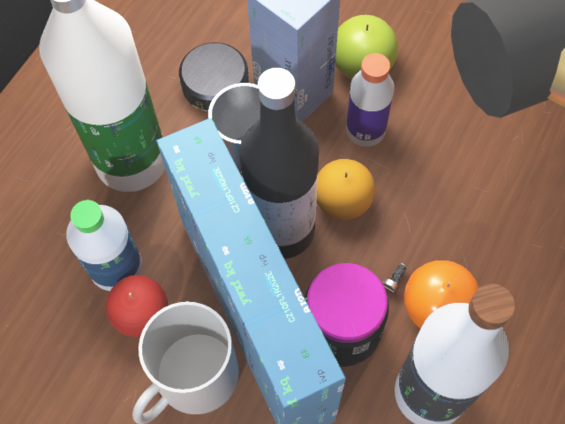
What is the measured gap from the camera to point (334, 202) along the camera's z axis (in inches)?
35.24

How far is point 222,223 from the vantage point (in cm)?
72.5

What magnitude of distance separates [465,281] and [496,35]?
1.037 ft

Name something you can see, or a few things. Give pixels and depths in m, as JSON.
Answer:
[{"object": "bottle", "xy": [370, 102], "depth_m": 0.893}]

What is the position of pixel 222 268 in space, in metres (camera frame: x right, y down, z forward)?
(-0.053, 0.050, 0.707)

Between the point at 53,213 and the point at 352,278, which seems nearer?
the point at 352,278

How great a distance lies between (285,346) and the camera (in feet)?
2.223

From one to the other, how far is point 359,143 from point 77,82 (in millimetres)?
365

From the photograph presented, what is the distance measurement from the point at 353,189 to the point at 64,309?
34.7cm

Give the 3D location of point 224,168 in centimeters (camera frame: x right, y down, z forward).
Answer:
(-5.3, -4.0, 74.8)

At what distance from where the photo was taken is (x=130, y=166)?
907 mm

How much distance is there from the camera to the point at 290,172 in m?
0.745

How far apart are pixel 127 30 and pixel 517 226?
48.9 centimetres

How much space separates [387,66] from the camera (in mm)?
867

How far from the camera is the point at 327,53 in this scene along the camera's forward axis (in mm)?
919

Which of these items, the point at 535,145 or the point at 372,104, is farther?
the point at 535,145

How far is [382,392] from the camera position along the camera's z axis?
85.9cm

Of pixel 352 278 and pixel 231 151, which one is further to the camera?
pixel 231 151
